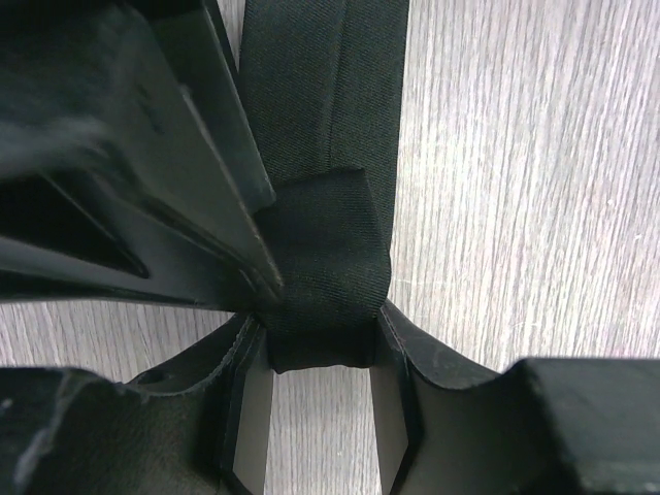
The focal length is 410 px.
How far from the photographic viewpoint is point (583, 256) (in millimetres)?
154

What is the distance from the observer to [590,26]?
0.13 meters

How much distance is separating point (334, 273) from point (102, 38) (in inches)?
3.84

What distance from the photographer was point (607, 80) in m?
0.14

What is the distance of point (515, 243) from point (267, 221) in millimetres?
92

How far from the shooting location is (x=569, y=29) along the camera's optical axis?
0.13 m

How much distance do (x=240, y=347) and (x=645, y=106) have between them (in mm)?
156

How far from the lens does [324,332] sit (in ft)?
0.43

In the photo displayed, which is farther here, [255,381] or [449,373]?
[255,381]

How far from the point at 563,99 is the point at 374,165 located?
69 mm

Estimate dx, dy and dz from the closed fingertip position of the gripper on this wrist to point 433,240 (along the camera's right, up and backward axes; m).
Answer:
(0.041, 0.022, 0.000)

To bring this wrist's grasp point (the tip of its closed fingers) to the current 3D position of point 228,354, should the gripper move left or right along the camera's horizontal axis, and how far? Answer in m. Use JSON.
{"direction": "left", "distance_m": 0.019}

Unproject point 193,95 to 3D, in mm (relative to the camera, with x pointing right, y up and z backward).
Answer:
(-31, 34, -89)

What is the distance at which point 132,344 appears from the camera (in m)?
0.16

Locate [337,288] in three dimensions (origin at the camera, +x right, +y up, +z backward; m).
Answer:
(0.002, -0.012, -0.129)

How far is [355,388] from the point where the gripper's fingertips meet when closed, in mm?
44

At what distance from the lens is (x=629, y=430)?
0.101ft

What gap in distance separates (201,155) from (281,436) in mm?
143

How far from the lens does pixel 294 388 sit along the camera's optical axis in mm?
164

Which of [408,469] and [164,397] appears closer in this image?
[164,397]

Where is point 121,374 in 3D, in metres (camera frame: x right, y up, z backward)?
(-0.083, -0.050, -0.159)

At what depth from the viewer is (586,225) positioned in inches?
5.93

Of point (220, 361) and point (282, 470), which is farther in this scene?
point (282, 470)

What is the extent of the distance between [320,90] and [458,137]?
50 millimetres

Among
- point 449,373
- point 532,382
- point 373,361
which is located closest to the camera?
point 532,382

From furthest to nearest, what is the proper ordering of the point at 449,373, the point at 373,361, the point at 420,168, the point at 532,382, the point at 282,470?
the point at 282,470 > the point at 420,168 > the point at 373,361 > the point at 449,373 > the point at 532,382

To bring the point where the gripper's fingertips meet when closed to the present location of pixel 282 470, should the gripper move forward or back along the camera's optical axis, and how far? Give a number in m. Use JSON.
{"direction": "forward", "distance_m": 0.026}
